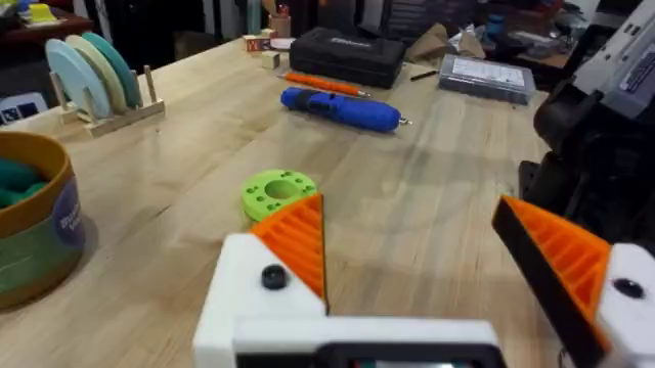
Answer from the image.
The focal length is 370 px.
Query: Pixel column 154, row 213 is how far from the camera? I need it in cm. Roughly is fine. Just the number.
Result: 41
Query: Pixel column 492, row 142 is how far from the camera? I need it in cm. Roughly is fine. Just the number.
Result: 63
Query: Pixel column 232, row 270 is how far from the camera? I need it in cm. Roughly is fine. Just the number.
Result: 13
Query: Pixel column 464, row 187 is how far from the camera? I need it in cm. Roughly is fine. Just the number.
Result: 51
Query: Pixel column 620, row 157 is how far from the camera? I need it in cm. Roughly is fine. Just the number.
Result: 36
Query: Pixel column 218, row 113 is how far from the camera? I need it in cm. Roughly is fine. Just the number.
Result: 62
